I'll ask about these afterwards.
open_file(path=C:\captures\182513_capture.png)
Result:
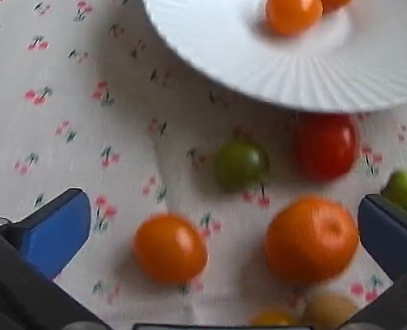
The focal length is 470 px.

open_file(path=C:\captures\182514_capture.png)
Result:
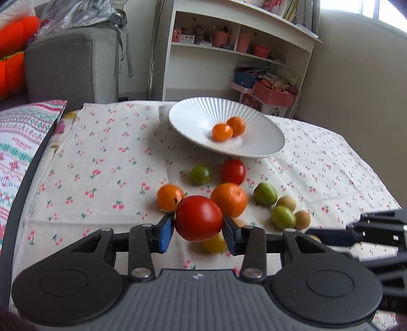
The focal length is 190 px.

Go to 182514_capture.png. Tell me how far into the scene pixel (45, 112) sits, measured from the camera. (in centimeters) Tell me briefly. Measured from the camera, pixel (45, 112) is 26.4cm away.
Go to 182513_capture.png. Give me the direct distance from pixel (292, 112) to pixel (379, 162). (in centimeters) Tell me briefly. The distance separating pixel (292, 112) and pixel (379, 162) is roughly 6.0cm.
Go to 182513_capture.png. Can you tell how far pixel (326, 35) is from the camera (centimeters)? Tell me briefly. The distance between the lens and pixel (326, 35) is 29.4cm.
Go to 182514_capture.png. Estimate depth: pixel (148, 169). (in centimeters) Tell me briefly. The picture puts pixel (148, 169) at a depth of 25.9cm.
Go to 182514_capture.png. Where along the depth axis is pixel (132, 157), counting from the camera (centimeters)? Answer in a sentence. From where the picture was taken, pixel (132, 157) is about 27.1cm away.
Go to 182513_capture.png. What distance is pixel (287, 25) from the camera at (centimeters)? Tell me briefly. Measured from the camera, pixel (287, 25) is 28.0cm away.
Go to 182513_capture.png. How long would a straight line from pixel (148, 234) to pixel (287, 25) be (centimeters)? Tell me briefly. A string stretched from pixel (148, 234) to pixel (287, 25) would measure 15.7cm.
